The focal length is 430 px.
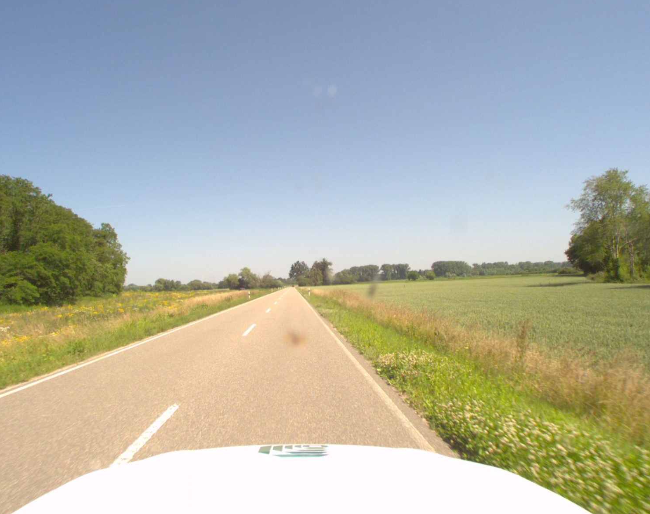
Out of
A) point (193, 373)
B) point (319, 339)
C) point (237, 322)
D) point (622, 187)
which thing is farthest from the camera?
point (622, 187)

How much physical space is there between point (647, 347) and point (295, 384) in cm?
952

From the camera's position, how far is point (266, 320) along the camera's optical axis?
19010 millimetres

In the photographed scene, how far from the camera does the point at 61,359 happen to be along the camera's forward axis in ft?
28.1

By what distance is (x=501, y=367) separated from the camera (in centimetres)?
660

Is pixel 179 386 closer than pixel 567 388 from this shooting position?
No

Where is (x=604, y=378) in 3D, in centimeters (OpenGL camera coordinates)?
(328, -144, -534)

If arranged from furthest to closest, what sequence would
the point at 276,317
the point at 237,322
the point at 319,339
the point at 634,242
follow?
the point at 634,242 > the point at 276,317 > the point at 237,322 > the point at 319,339

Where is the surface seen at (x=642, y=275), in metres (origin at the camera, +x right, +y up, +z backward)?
(42.74, -2.68, -62.53)

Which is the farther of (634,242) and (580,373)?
(634,242)

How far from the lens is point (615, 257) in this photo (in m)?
68.5

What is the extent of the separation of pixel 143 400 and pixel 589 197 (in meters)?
76.3

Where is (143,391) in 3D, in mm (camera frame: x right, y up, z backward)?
(-2708, -1969, -5968)

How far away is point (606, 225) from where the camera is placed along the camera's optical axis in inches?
2601

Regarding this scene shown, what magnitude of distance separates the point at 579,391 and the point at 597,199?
72132mm

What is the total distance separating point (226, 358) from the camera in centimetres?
885

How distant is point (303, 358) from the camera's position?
8905mm

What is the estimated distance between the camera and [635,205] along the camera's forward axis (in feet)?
216

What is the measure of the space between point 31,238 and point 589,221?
85.2 meters

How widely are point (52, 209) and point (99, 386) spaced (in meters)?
69.0

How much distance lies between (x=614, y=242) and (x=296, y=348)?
74197mm

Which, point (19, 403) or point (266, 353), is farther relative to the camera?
point (266, 353)

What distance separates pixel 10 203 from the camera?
53142mm
